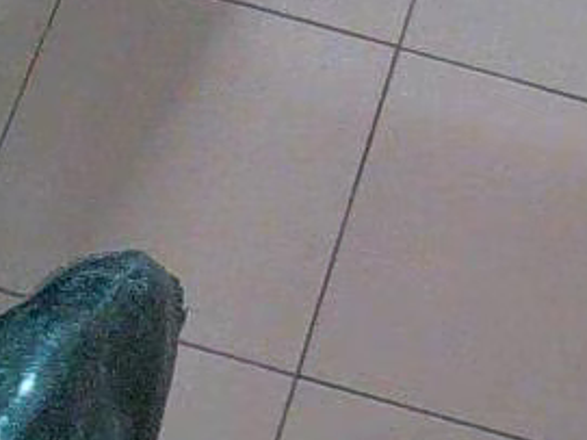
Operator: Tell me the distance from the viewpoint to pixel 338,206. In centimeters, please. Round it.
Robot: roughly 75 cm
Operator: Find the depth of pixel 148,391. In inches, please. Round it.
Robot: roughly 4 in
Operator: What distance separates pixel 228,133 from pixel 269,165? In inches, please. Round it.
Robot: roughly 2 in
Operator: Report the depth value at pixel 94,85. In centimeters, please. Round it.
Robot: roughly 79 cm
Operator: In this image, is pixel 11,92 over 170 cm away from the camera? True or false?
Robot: false
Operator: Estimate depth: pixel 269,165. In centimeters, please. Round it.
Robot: roughly 76 cm
